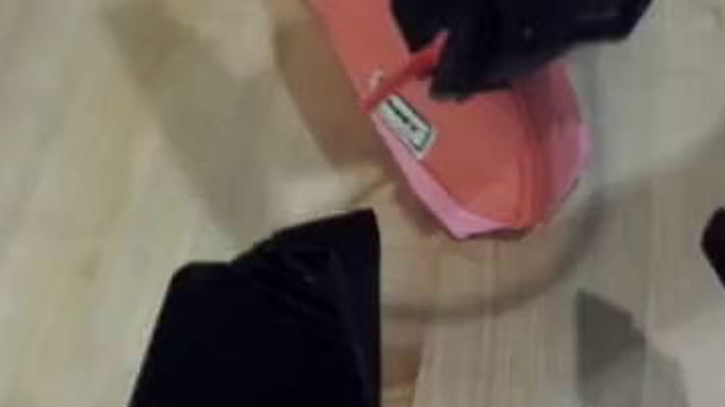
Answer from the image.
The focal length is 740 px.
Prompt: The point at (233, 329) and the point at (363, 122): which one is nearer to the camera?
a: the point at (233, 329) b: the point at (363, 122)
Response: a

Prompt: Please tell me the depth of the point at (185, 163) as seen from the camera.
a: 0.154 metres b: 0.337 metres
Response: b

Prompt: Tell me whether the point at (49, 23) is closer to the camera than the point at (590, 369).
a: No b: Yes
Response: a

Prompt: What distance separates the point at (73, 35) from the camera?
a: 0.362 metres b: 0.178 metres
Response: a

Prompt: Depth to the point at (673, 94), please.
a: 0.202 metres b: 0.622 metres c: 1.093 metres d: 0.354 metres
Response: d

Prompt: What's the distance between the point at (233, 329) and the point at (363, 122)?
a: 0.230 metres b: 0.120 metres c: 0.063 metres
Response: a

